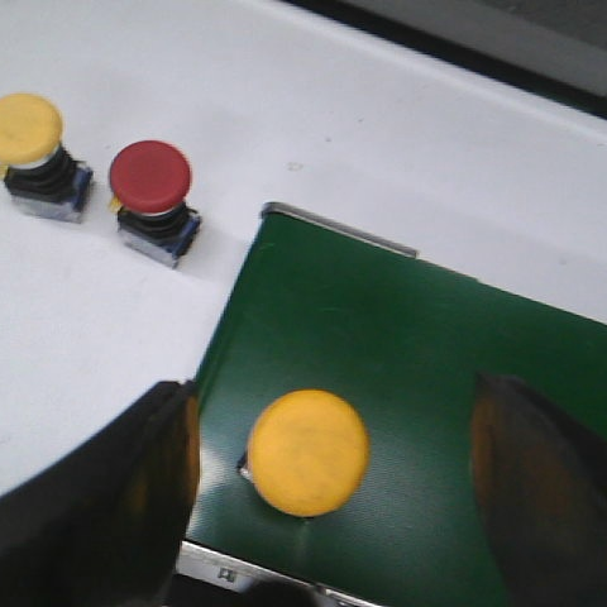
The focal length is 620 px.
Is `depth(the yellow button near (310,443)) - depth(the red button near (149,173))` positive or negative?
negative
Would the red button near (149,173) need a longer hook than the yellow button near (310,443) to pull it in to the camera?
yes
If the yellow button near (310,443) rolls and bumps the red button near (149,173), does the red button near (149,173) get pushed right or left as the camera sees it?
left
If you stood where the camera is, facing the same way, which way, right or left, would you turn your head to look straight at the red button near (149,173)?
left
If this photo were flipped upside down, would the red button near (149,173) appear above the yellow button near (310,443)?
no
